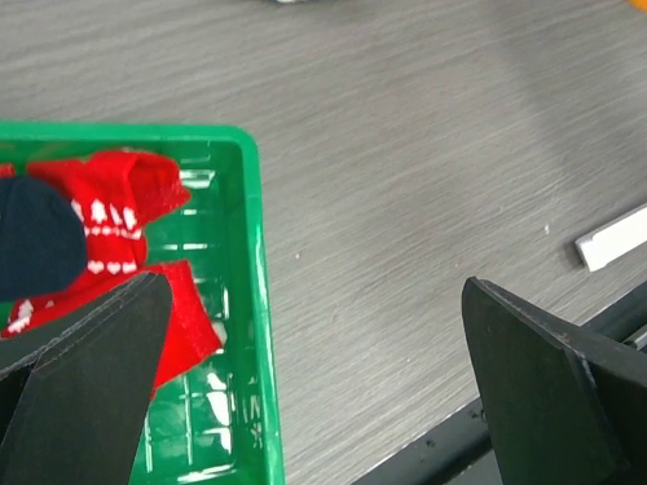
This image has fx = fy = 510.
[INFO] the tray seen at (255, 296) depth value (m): 0.32
